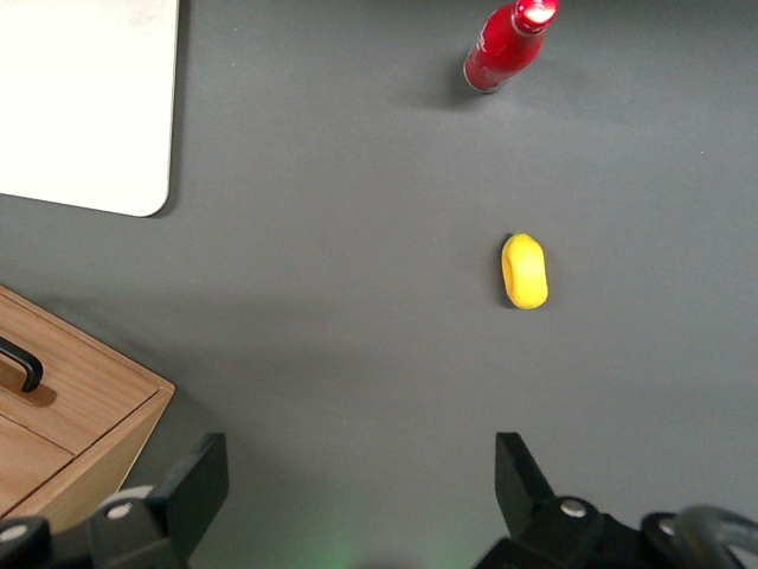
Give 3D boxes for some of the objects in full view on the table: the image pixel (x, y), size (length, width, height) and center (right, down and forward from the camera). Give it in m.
- yellow oblong object: [524, 266], [0.077, 0.043, 0.047], [0.159, -0.018, 0.510] m

